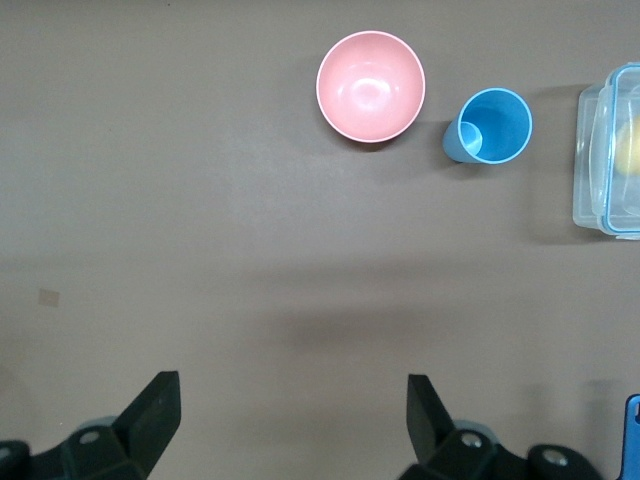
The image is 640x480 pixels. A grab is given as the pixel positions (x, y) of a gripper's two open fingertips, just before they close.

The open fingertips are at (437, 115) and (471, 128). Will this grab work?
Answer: Yes

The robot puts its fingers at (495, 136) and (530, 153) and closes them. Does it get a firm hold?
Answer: Yes

